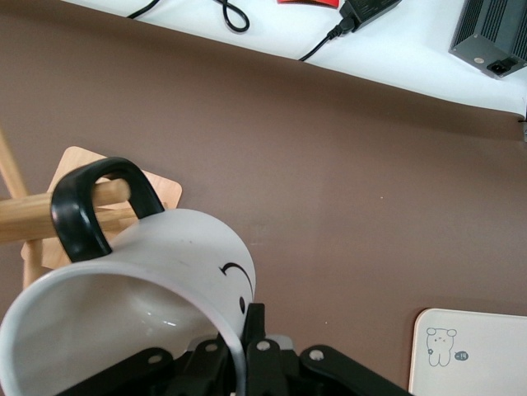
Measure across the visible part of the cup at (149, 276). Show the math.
Actual size ≈ 9.7 cm
Edge pixels: (43, 276), (254, 276)
Apparent size = 254 - 43 = 211 px
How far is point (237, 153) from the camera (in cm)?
47.9
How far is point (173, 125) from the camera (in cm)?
46.1
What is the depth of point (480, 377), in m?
0.548
